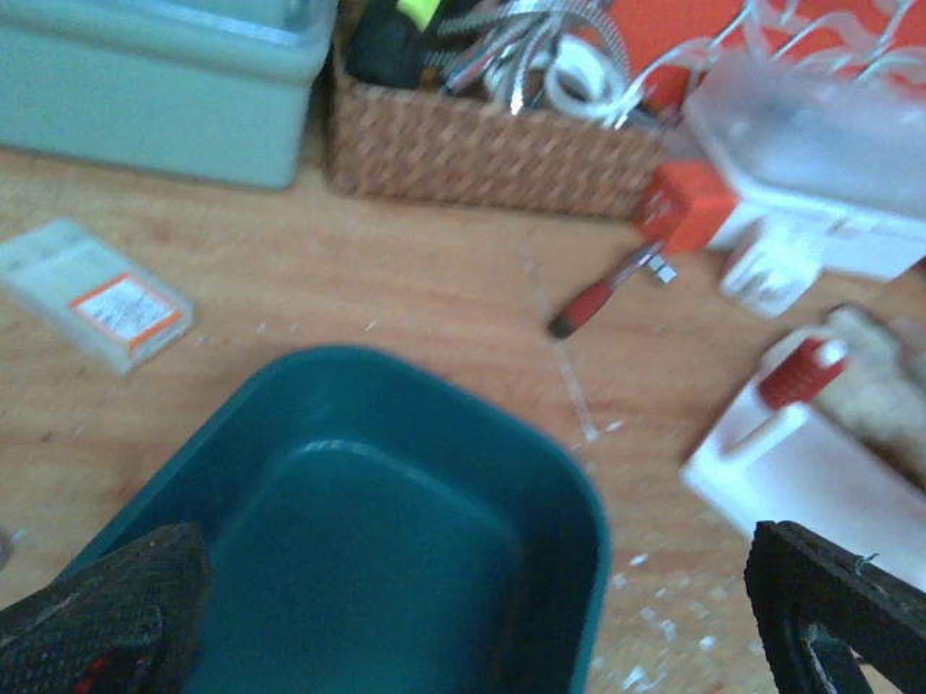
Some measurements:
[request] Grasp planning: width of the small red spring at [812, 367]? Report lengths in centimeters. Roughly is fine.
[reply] 3 centimeters.
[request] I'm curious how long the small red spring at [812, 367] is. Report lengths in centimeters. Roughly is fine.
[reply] 6 centimeters.
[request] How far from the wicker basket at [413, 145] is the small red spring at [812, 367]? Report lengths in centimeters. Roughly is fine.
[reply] 30 centimeters.
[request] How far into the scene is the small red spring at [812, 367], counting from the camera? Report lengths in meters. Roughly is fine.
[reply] 0.35 meters.
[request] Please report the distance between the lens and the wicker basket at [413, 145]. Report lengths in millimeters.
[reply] 395 millimeters.
